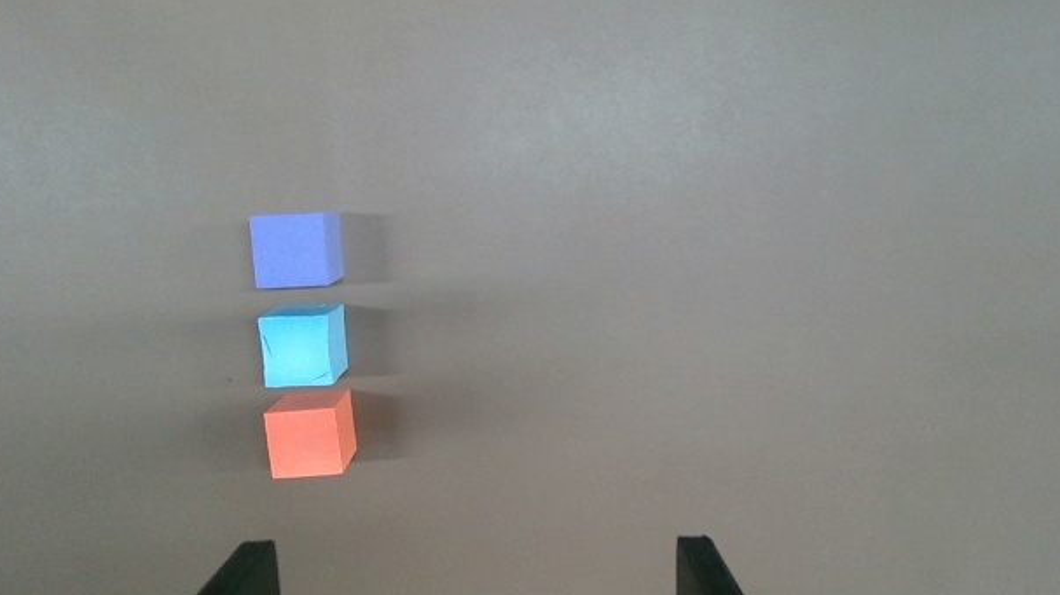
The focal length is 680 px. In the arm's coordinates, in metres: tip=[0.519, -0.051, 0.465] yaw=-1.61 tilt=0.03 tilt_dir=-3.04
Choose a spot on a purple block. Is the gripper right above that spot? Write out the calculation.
Purple block: pixel (290, 250)
Going straight down, the gripper lands at: (504, 294)
Error right in the image ≈ -0.175 m
Error up in the image ≈ 0.048 m
Image right, in the arm's axes = (cos(yaw), sin(yaw)) = (cos(-1.61), sin(-1.61)) = (-0.039, -0.999)
Image up, in the arm's axes = (-sin(yaw), cos(yaw)) = (0.999, -0.039)
Move = error right × image right + error up × image up = -0.175 × (-0.039, -0.999) + 0.048 × (0.999, -0.039) = (0.055, 0.173) m
Target = tip + move = (0.519, -0.051) + (0.055, 0.173) = (0.574, 0.122) m
Length of the move = √(0.055² + 0.173²) = 0.182 m
Lined up (within 0.02 m)? 0.182 ≥ 0.02, so no
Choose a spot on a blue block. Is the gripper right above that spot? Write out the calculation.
Blue block: pixel (301, 346)
Going straight down, the gripper lands at: (504, 294)
Error right in the image ≈ -0.171 m
Error up in the image ≈ -0.033 m
Image right, in the arm's axes = (cos(yaw), sin(yaw)) = (cos(-1.61), sin(-1.61)) = (-0.039, -0.999)
Image up, in the arm's axes = (-sin(yaw), cos(yaw)) = (0.999, -0.039)
Move = error right × image right + error up × image up = -0.171 × (-0.039, -0.999) + (-0.033) × (0.999, -0.039) = (-0.026, 0.172) m
Target = tip + move = (0.519, -0.051) + (-0.026, 0.172) = (0.493, 0.121) m
Length of the move = √((-0.026)² + 0.172²) = 0.174 m
Lined up (within 0.02 m)? 0.174 ≥ 0.02, so no
